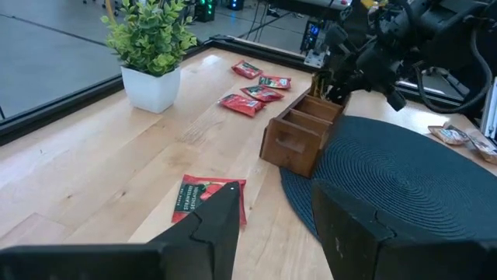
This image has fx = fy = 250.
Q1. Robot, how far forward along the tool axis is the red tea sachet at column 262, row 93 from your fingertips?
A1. 43.1 cm.

